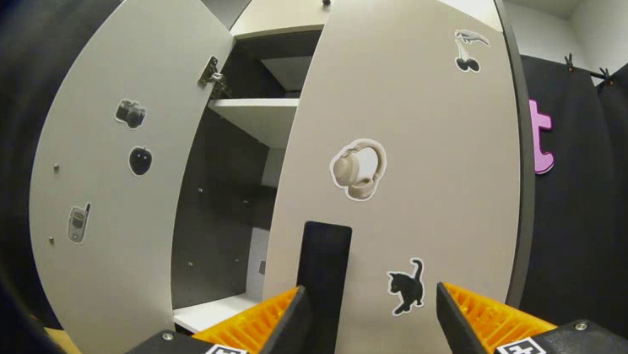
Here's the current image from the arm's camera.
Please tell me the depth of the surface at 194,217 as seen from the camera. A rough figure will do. 49 cm
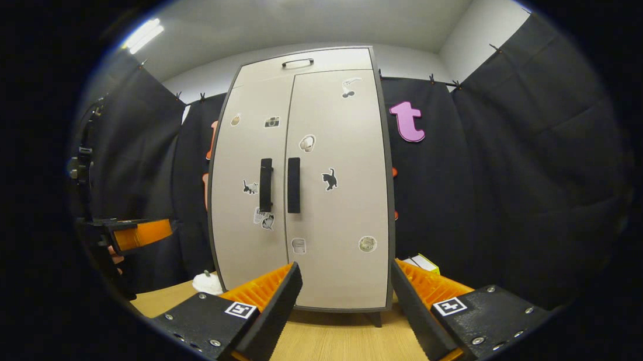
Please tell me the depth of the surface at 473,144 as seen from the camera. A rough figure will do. 76 cm
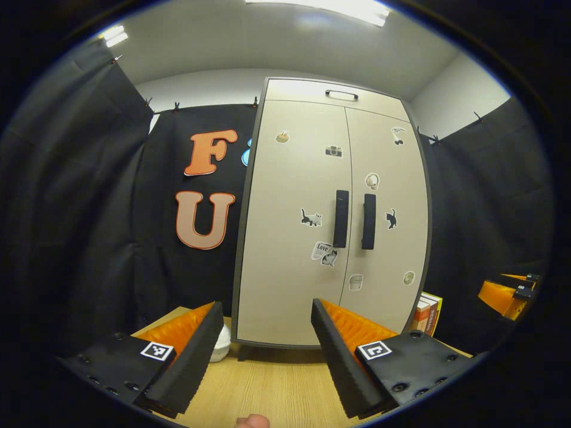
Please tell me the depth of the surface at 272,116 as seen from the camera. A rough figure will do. 48 cm
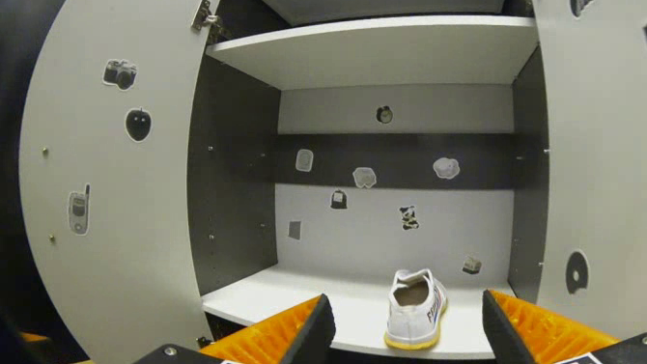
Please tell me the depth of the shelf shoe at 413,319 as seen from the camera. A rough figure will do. 32 cm
